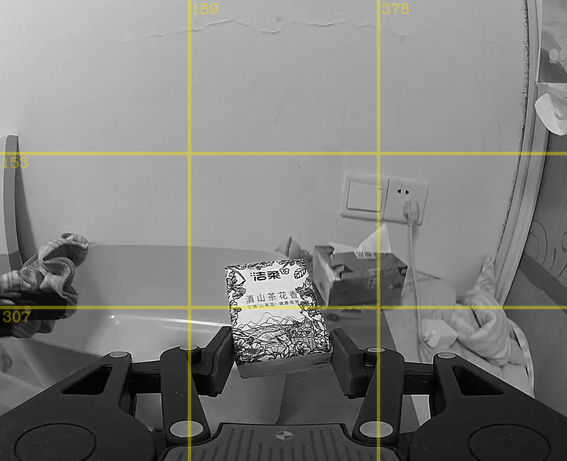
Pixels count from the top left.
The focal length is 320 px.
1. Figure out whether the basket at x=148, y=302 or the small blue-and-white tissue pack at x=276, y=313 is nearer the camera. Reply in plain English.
It looks like the small blue-and-white tissue pack is nearer.
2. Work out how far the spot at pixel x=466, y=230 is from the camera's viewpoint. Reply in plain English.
624 millimetres, roughly.
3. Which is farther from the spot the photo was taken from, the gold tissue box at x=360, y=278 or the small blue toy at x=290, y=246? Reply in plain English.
My answer is the small blue toy.
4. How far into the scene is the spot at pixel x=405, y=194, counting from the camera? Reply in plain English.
Roughly 601 millimetres from the viewpoint.
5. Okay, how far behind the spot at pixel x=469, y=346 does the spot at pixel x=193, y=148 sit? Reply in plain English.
137 millimetres farther.
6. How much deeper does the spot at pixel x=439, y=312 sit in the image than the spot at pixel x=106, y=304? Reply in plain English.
Something like 119 millimetres.
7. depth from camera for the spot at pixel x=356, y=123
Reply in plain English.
Estimated at 563 millimetres.
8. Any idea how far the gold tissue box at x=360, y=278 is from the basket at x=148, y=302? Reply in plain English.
That's roughly 311 millimetres.
